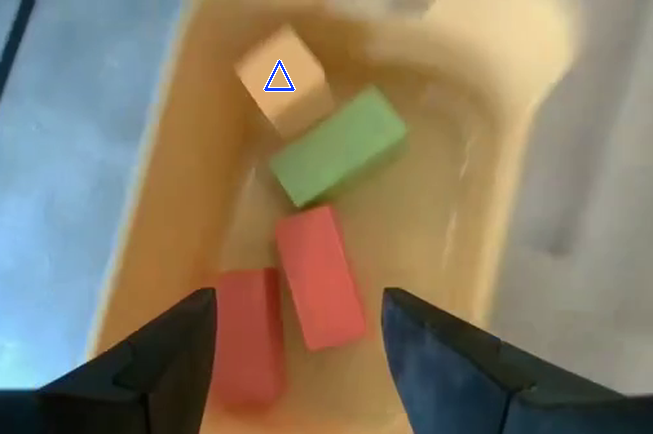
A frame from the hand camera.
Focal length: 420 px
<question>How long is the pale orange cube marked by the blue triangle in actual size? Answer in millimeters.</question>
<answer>I'd put the pale orange cube marked by the blue triangle at 42 mm.</answer>
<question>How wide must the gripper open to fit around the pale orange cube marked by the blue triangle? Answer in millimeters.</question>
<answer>30 mm or so.</answer>
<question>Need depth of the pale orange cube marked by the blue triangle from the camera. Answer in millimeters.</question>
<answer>Approximately 169 mm.</answer>
